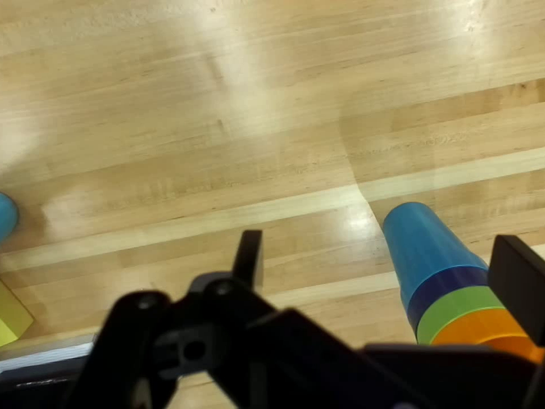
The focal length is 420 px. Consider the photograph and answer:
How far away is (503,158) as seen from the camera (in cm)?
45.6

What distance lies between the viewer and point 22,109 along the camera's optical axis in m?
0.452

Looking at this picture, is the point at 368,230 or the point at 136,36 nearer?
the point at 136,36

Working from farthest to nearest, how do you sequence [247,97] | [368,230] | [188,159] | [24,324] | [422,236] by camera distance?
[24,324] → [368,230] → [188,159] → [247,97] → [422,236]

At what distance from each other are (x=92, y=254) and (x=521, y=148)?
52.0 cm

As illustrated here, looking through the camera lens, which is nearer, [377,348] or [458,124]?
[377,348]

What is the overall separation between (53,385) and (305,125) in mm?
457

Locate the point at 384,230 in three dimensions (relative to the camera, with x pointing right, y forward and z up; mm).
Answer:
(134, 489, -31)

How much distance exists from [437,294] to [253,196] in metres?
0.237

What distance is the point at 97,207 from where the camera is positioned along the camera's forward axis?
0.498 meters

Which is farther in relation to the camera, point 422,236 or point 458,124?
point 458,124

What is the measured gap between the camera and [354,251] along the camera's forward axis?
514 mm

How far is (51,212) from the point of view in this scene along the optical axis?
503mm

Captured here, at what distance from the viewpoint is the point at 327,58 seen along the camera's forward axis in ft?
1.368

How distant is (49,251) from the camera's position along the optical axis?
527 millimetres

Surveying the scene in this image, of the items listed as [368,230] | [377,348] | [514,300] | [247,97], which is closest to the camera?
[377,348]

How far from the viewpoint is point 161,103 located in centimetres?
44.3

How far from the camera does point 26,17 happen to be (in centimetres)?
41.3

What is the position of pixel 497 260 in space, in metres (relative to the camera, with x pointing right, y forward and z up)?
(0.084, 0.151, -0.021)

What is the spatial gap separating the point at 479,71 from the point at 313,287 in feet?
1.045

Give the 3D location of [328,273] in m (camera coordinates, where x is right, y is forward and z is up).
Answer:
(0.073, 0.530, -0.089)

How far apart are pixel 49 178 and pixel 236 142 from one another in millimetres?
214

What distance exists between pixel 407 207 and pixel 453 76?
15.0 centimetres
